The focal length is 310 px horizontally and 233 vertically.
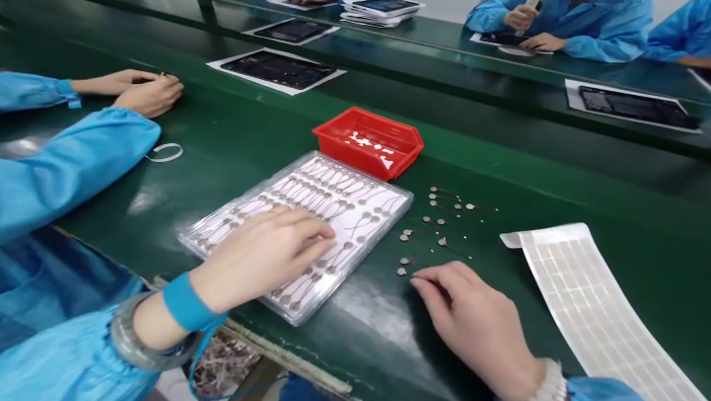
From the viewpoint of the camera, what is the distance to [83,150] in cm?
41.3

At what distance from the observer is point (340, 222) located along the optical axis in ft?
1.22

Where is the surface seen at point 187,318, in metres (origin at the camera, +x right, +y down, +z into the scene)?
(-0.112, 0.102, 0.239)

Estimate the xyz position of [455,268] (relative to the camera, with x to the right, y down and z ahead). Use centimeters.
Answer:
(9.6, 8.2, 30.8)

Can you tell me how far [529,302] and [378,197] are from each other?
0.738 feet

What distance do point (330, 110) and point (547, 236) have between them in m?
0.47

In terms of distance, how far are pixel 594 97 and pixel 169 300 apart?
0.97 meters

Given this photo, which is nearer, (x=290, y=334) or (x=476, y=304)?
(x=476, y=304)

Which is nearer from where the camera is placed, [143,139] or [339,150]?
[339,150]

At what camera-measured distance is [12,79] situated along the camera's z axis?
0.50 m

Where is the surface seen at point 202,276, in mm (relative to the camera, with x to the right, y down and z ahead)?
(-111, 70, 250)

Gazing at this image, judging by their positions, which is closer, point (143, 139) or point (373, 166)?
point (373, 166)

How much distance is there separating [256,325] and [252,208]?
0.15 metres

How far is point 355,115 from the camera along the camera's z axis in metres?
0.48

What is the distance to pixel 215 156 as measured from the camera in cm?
50.1

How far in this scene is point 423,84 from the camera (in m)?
0.66

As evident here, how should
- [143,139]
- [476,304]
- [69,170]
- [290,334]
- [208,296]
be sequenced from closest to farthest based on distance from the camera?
1. [208,296]
2. [476,304]
3. [290,334]
4. [69,170]
5. [143,139]

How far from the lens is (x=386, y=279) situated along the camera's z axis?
370 mm

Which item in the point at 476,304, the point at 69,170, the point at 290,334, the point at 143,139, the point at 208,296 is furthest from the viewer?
the point at 143,139

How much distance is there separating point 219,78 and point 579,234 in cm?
75.3

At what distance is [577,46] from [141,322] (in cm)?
130.6

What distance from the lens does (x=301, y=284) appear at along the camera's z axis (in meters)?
0.33

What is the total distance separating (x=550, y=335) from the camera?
346 mm
